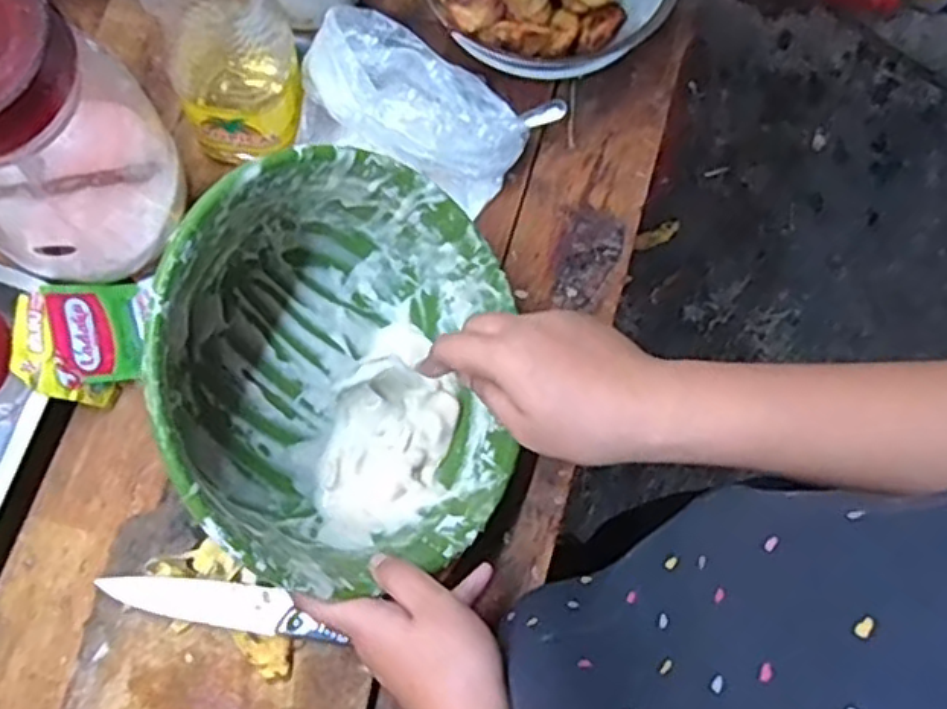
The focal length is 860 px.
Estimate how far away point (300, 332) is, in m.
0.46
